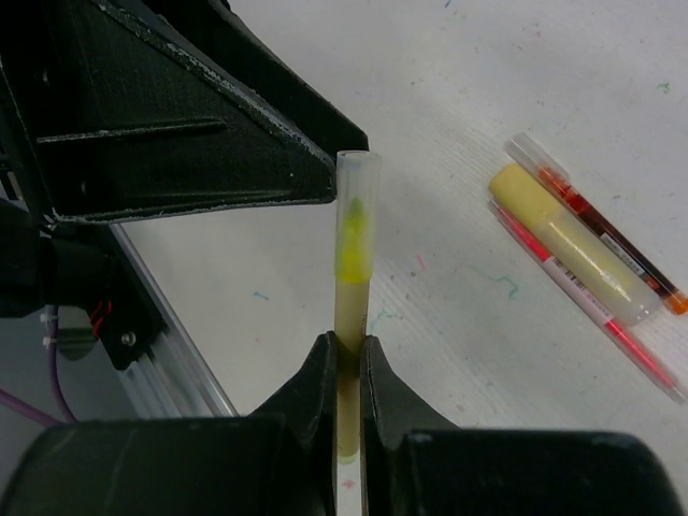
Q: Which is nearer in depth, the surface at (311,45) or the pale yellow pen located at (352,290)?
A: That's the pale yellow pen located at (352,290).
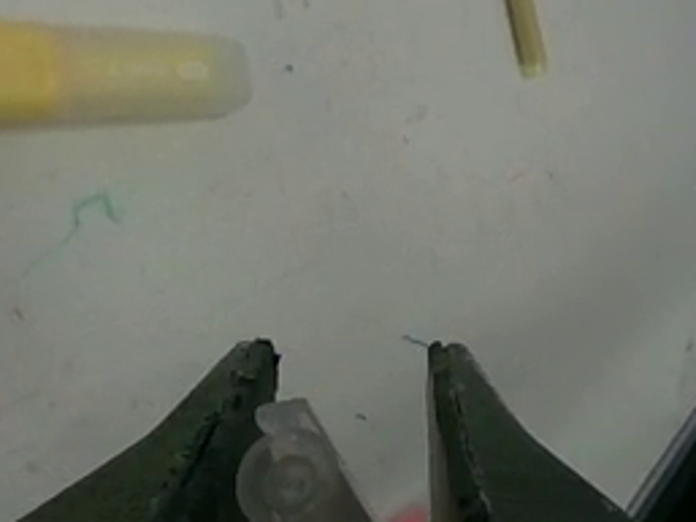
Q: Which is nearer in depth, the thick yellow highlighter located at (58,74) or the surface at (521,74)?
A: That's the thick yellow highlighter located at (58,74).
